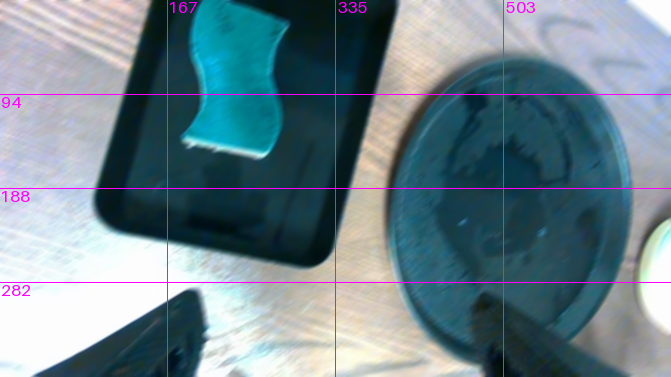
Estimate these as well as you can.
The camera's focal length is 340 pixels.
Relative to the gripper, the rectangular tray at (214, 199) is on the left.
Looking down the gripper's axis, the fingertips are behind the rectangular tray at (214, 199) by 195 millimetres.
